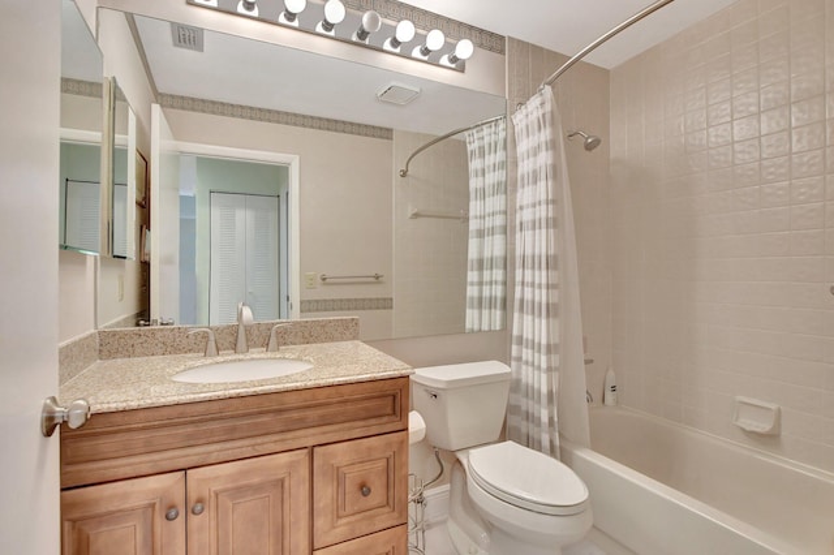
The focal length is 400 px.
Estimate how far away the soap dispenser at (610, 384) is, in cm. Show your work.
Edge pixels: (610, 367), (609, 406)
Physical span: about 24.0 cm
Span in the image = sqrt((610 - 609)^2 + (406 - 367)^2) = 39 px
Depth = focal length * physical span / span in the image = 400 * 24.0 / 39 = 246.2 cm
